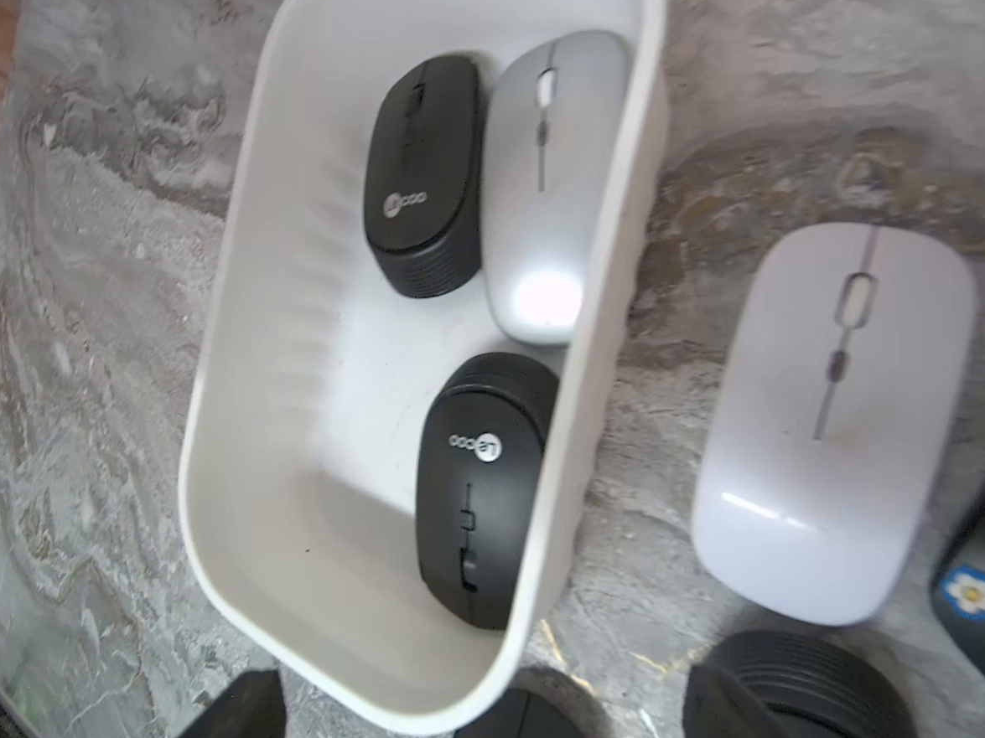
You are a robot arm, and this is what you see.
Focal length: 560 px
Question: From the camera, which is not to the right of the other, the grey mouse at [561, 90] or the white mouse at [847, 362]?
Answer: the grey mouse

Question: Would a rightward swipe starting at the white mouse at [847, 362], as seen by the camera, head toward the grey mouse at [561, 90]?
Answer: no

